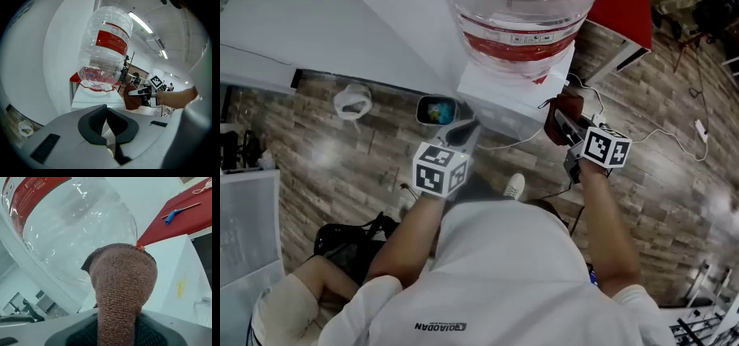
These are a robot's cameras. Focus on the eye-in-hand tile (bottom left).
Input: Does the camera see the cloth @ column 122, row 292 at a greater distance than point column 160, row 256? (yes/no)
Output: no
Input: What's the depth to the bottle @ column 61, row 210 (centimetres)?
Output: 15.5 centimetres
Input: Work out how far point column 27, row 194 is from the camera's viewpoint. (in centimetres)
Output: 14.2 centimetres
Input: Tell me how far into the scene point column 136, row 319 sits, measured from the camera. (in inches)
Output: 3.1 inches
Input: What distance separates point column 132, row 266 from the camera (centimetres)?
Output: 7.9 centimetres
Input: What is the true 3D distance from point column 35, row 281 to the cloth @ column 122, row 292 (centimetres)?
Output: 245.0 centimetres
